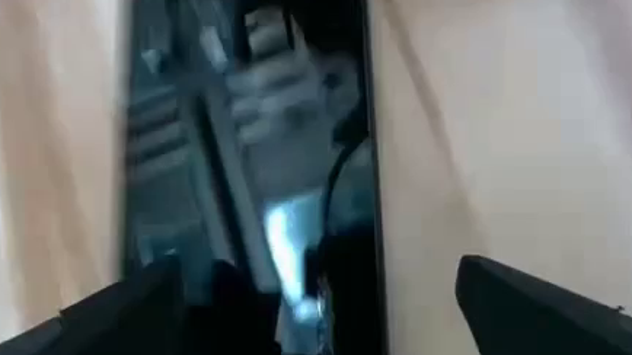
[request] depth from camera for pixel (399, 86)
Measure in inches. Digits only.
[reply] 7.7
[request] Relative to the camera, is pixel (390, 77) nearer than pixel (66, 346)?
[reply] no
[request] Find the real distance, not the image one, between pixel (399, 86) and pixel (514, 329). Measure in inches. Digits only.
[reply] 4.9
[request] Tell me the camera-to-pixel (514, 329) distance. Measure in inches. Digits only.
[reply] 3.4
